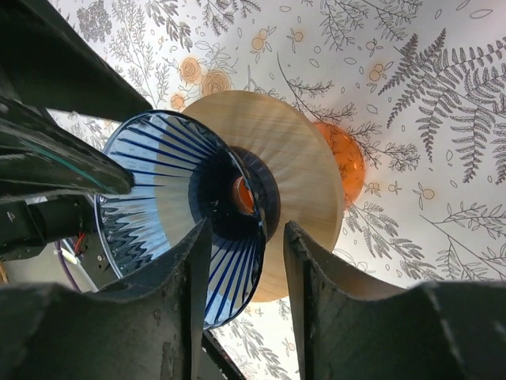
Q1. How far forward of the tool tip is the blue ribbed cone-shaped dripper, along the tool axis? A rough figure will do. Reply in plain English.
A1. 4 cm from the fingertips.

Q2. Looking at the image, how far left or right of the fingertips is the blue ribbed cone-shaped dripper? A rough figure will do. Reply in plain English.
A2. Just about 3 cm to the left.

